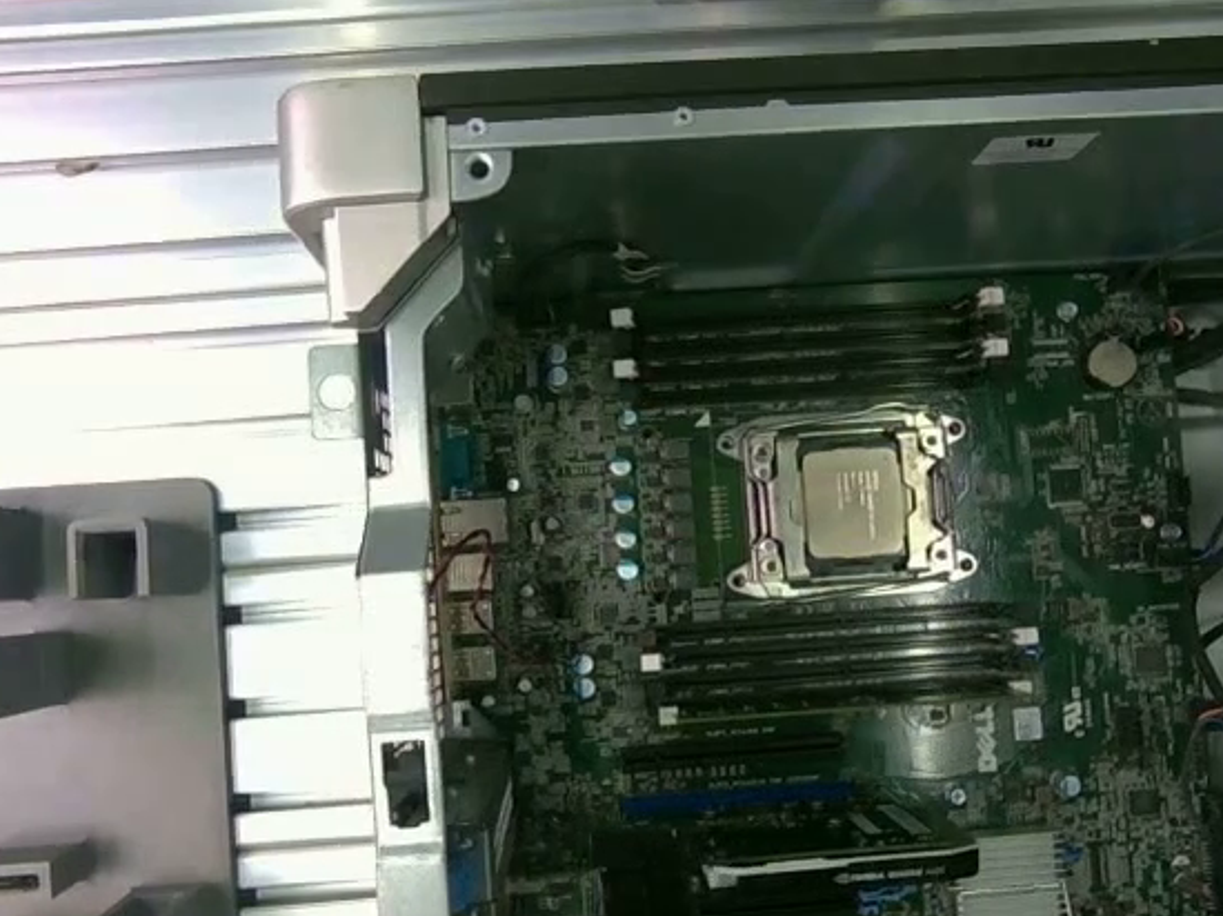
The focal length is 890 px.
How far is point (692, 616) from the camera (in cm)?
35.8
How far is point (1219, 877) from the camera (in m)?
0.357
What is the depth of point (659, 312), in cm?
35.8
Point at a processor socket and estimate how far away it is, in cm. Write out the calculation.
Location: (848, 492)
Opposite edges: (747, 509), (949, 496)
Size in pixels = sqrt((949 - 747)**2 + (509 - 496)**2) = 202 px
Real size ~ 8.3 cm
Distance from the camera = focal length * real size / size in pixels = 890 * 8.3 / 202 = 36.6 cm
